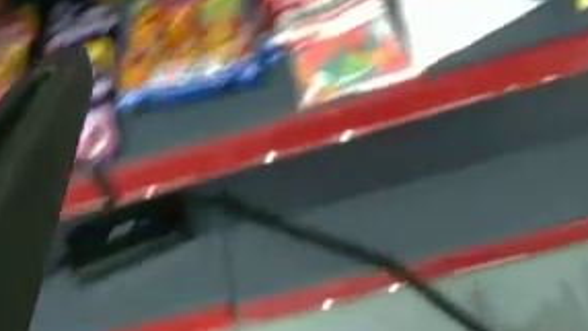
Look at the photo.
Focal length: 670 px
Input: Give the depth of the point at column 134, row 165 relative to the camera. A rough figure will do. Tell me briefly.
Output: The camera is 73 cm from the point at column 134, row 165.
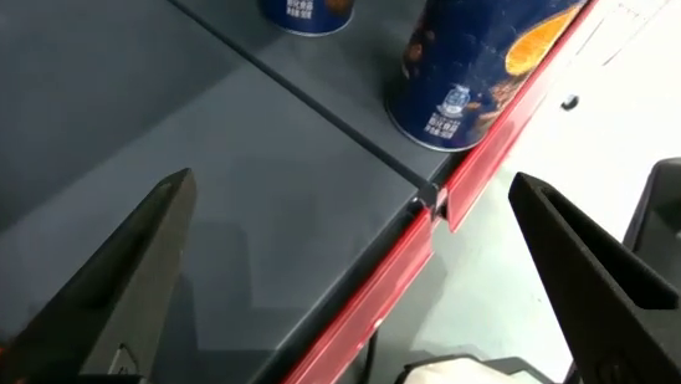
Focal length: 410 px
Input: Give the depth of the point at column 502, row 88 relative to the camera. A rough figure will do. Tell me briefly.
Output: The camera is 21 cm from the point at column 502, row 88.
